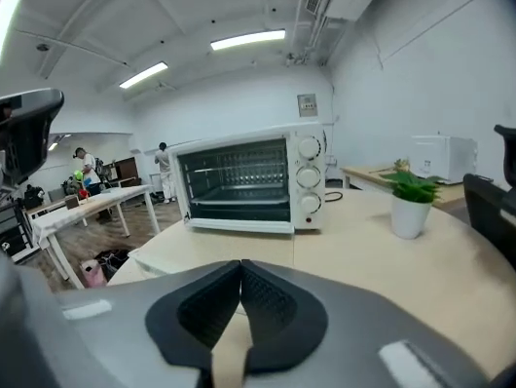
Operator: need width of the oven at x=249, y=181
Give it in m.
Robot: Probably around 0.261 m.
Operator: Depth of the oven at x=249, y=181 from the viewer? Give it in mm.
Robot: Roughly 631 mm.
